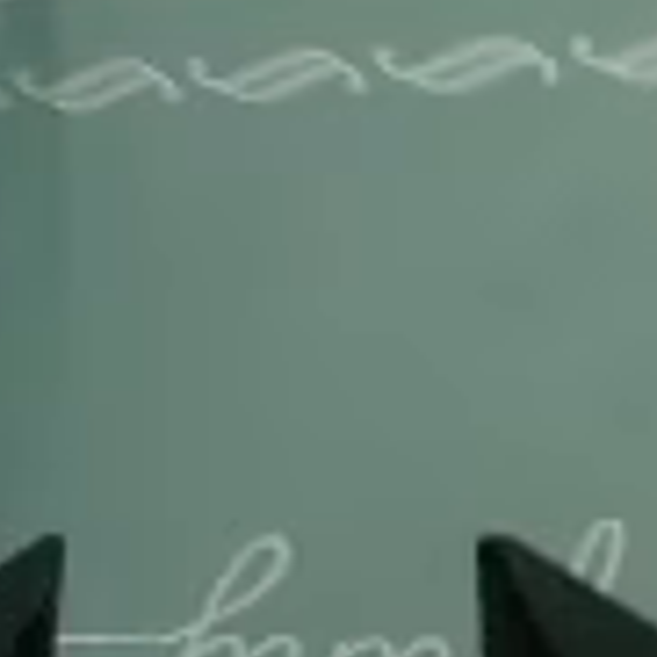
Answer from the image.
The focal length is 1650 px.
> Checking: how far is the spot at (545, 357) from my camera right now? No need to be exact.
33 centimeters
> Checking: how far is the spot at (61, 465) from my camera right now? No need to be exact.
36 centimeters
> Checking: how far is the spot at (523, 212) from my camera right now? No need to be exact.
32 centimeters
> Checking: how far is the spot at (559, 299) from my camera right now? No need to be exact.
32 centimeters
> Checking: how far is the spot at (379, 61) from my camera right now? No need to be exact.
32 centimeters
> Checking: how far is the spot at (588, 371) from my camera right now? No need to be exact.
33 centimeters
